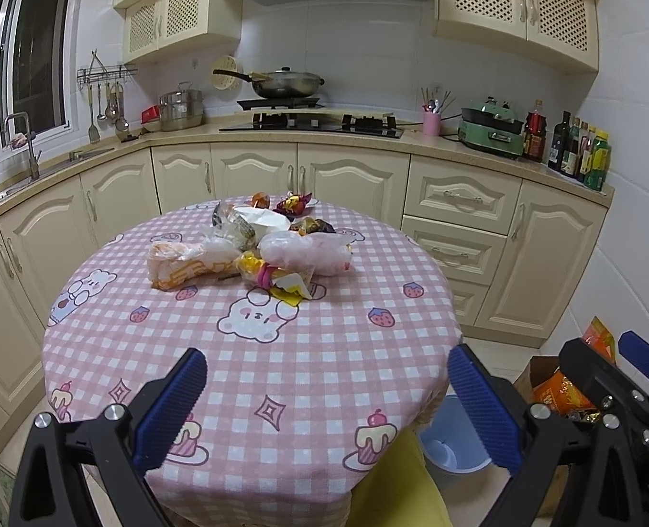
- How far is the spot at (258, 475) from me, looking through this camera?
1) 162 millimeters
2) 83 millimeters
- 1) 162 millimeters
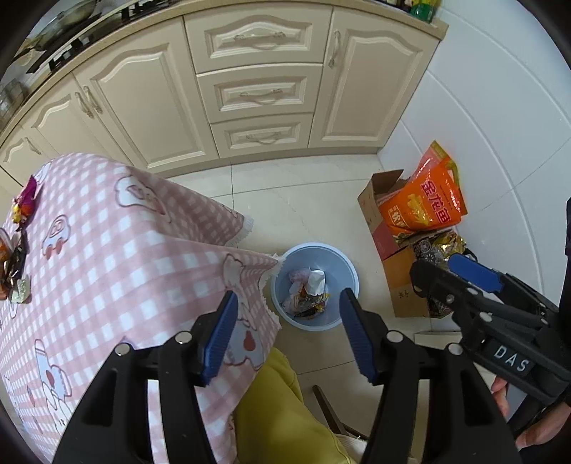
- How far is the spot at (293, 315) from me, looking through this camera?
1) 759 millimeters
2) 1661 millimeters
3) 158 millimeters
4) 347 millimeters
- 1) 759 millimeters
